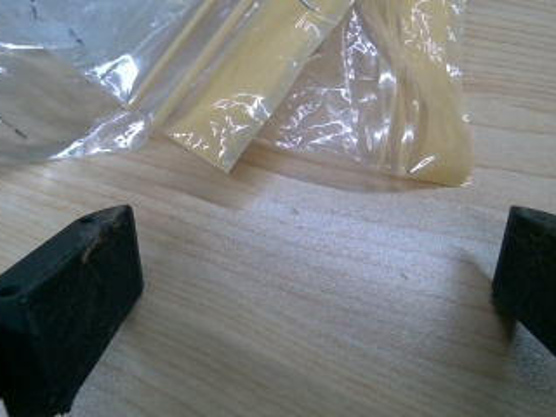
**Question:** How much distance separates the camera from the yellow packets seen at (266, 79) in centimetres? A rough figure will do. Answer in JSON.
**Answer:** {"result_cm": 10}

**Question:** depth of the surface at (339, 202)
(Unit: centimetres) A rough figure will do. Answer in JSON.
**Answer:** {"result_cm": 11}

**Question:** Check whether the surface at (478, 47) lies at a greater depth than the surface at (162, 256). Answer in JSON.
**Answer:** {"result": true}

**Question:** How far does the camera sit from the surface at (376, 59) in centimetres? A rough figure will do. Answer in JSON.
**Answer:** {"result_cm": 11}

